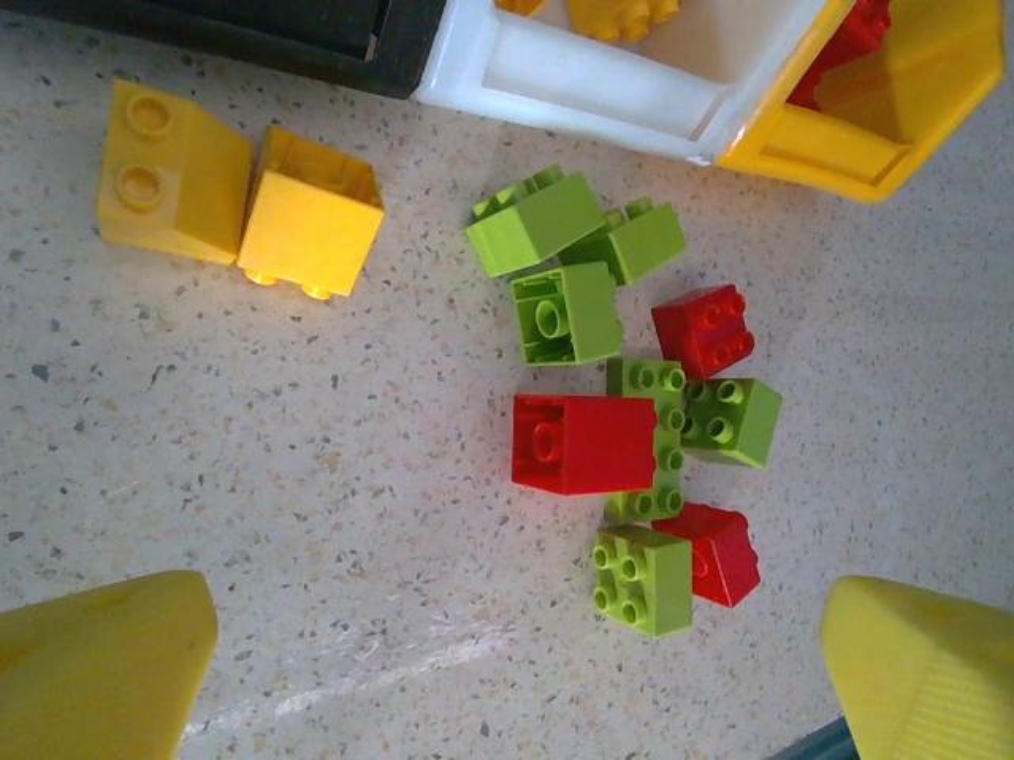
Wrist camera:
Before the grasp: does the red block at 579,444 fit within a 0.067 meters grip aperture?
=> yes
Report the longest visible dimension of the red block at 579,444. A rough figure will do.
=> 0.05 meters
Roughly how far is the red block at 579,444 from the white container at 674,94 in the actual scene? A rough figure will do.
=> 0.12 meters
